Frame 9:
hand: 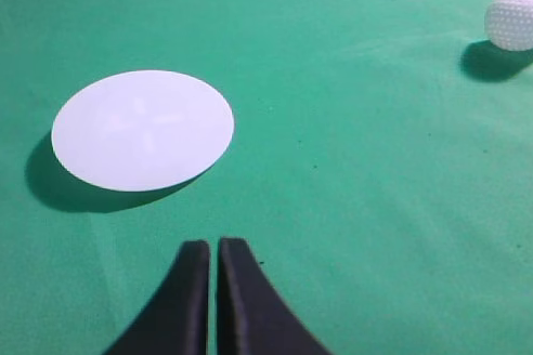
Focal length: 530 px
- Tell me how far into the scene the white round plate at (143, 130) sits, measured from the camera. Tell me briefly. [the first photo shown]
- It's about 34.4 cm away.
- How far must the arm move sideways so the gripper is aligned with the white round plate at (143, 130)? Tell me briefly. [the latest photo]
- It's 4.4 cm left.
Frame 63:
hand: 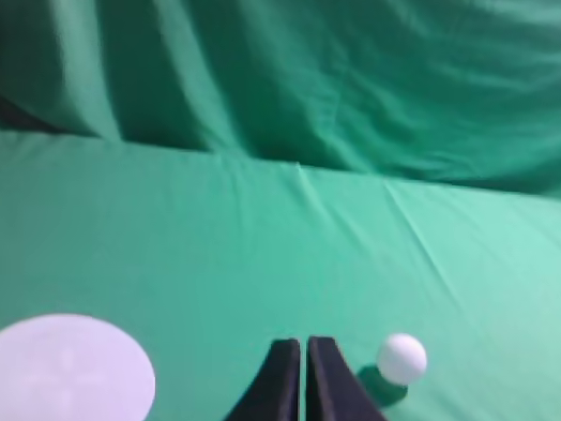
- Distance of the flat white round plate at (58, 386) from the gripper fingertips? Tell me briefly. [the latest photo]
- I'd put it at 28.7 cm.
